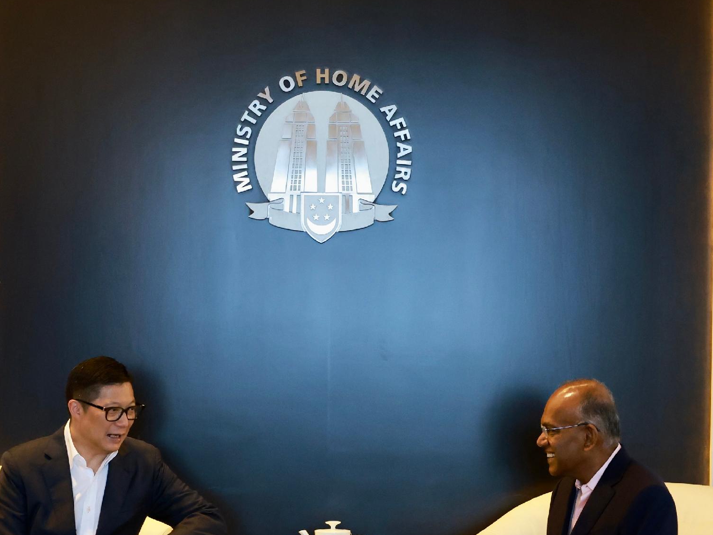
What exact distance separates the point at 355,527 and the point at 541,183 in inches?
55.2

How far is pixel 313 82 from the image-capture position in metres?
4.98

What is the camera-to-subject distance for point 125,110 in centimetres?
496

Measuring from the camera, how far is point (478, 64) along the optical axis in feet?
16.4

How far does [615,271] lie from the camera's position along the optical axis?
4.93 metres

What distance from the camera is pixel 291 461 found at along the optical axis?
486cm

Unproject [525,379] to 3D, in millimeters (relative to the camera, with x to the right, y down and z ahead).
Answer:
(605, 402, 4903)

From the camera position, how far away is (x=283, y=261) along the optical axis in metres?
4.93

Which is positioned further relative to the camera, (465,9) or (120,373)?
(465,9)

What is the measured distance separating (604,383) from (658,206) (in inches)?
25.8

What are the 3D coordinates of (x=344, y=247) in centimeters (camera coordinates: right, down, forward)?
(-4, -7, 494)

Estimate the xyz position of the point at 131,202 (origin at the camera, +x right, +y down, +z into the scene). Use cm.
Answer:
(-81, -23, 494)

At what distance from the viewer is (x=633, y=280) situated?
493cm

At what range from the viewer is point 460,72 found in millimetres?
4999

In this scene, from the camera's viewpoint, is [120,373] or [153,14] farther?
[153,14]

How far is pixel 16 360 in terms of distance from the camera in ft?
16.0

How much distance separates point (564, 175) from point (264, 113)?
109cm

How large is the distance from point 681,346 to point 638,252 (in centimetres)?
37

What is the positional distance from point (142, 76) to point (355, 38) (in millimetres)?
777

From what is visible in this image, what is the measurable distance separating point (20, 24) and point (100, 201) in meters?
0.70
